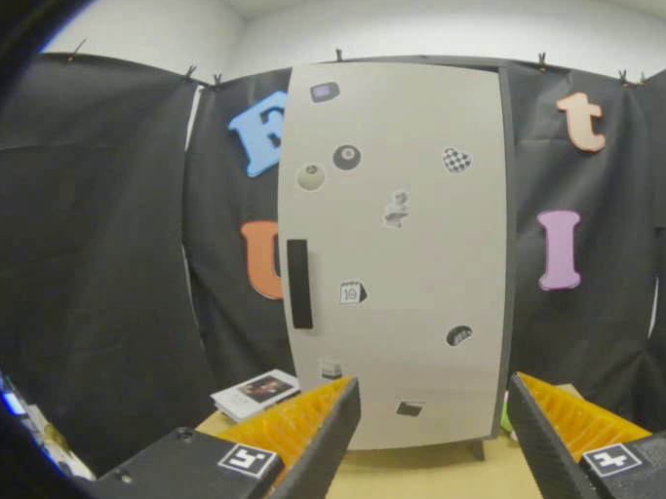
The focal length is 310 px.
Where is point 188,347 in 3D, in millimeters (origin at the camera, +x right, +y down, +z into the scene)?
(-633, 438, 1143)

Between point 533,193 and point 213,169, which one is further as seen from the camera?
point 213,169

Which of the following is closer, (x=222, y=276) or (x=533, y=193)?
(x=533, y=193)

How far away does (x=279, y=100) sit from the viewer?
44.19 inches

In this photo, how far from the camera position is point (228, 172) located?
3.916ft

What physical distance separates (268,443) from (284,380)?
0.843 metres

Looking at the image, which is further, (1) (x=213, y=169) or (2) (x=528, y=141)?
(1) (x=213, y=169)

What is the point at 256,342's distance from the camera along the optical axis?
114.4 cm

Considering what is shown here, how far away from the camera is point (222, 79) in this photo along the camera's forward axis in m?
1.357

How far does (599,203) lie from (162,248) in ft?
5.335

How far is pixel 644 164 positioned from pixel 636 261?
0.459 metres

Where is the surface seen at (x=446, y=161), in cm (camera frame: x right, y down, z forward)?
(15.3, -14.6, 40.8)

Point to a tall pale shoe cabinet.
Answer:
(399,254)

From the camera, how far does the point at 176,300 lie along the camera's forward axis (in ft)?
3.707

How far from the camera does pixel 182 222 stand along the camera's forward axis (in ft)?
4.007

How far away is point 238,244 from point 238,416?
0.712 metres

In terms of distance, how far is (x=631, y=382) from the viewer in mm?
718

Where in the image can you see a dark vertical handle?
(298,284)

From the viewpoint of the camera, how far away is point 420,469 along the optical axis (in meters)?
0.556
